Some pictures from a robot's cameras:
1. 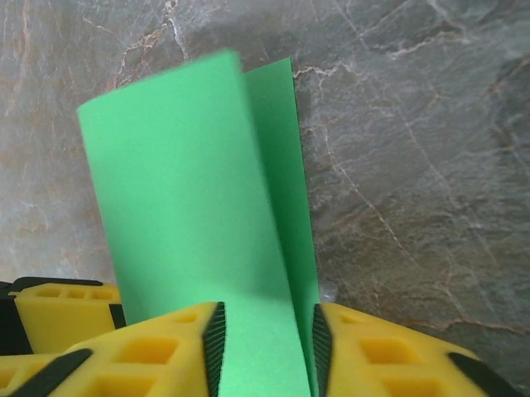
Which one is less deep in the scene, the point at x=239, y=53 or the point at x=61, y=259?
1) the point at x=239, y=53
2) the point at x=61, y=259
1
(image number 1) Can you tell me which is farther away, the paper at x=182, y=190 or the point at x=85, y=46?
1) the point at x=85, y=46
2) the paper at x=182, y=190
1
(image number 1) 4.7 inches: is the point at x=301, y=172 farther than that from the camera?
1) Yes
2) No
2
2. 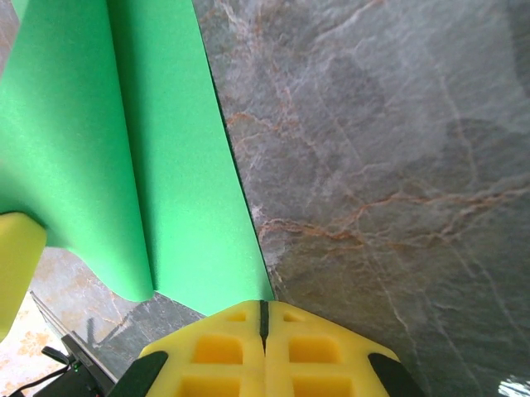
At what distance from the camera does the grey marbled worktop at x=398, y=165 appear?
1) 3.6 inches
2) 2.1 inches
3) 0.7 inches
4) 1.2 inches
2
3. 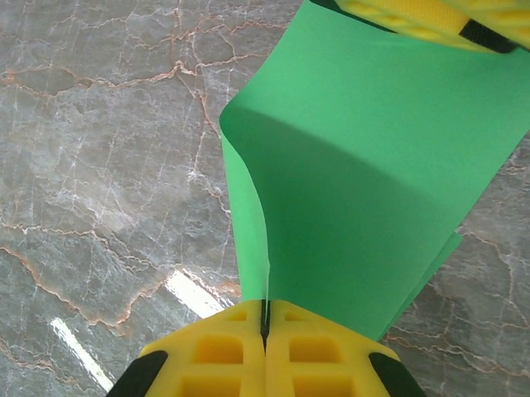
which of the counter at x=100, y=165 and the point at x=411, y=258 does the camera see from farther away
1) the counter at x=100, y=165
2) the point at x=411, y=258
1
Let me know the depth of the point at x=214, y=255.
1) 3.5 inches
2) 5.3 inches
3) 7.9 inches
2
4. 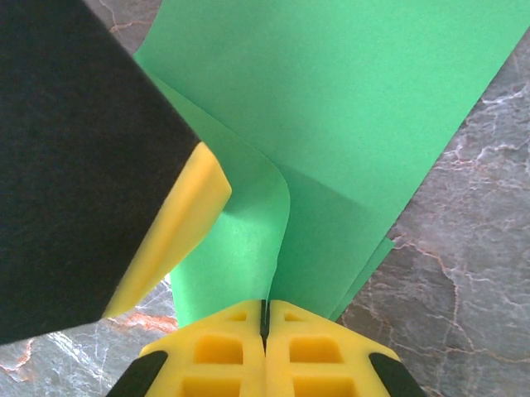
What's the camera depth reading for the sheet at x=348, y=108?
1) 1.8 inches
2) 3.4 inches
2
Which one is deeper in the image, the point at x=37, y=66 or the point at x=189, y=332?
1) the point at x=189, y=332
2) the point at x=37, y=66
1
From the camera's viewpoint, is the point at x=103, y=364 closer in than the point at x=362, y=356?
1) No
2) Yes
1
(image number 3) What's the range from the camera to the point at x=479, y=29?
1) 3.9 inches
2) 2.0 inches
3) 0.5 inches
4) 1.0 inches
1
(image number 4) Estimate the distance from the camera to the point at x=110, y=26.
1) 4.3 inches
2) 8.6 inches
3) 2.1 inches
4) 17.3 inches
1
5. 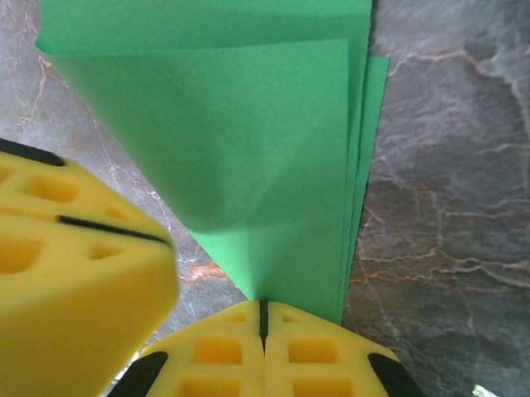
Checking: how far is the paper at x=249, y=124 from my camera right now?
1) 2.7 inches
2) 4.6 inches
1
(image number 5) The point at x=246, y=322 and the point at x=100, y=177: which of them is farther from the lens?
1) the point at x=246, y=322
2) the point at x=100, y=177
2
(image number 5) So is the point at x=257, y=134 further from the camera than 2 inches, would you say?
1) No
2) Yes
2
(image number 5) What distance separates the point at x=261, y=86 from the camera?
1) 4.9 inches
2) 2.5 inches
2
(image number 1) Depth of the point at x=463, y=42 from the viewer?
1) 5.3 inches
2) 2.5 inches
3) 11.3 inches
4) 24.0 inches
2
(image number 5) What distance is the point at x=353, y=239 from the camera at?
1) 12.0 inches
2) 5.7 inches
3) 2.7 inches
3
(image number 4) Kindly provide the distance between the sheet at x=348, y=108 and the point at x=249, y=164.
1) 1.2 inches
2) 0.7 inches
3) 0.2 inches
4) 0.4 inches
1
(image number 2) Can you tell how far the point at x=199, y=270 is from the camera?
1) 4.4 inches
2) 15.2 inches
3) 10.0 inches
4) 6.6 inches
1
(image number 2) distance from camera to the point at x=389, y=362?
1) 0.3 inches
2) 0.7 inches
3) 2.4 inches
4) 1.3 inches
3
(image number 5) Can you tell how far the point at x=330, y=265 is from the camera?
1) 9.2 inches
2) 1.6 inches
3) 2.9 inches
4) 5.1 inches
3
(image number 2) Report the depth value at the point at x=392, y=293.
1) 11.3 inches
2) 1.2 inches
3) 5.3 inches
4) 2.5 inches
4
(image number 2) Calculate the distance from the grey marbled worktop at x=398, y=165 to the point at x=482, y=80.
0.6 inches
